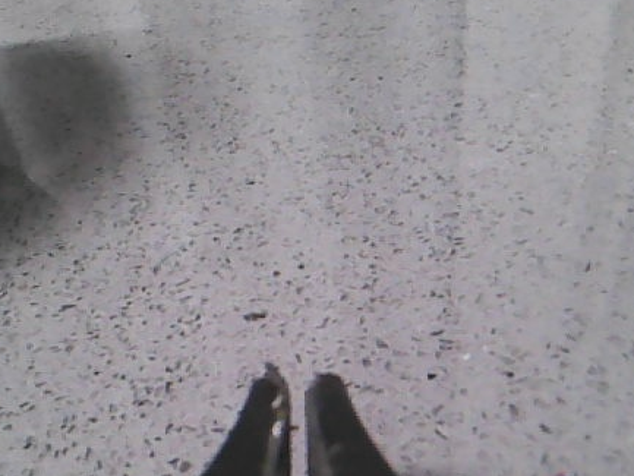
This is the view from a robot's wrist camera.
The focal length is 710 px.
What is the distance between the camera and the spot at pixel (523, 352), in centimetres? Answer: 17.4 centimetres
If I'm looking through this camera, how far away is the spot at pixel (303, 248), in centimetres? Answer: 21.3 centimetres
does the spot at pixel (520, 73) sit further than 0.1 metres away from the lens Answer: yes
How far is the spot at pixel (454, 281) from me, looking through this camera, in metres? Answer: 0.196 metres
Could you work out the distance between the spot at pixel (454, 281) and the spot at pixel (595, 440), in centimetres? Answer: 5.6 centimetres
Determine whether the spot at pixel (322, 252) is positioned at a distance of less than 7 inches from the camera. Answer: no
